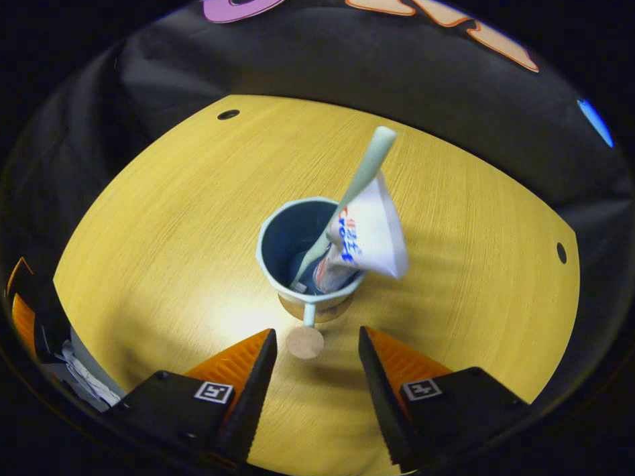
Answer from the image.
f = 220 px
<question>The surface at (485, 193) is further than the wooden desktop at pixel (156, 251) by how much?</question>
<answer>54 millimetres.</answer>
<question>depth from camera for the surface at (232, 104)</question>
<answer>438 millimetres.</answer>
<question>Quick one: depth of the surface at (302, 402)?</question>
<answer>157 millimetres.</answer>
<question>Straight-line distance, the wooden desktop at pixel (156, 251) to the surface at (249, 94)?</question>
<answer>544 millimetres.</answer>
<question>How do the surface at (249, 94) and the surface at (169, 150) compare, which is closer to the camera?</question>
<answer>The surface at (169, 150).</answer>
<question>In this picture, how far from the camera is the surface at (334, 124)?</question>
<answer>368 millimetres.</answer>
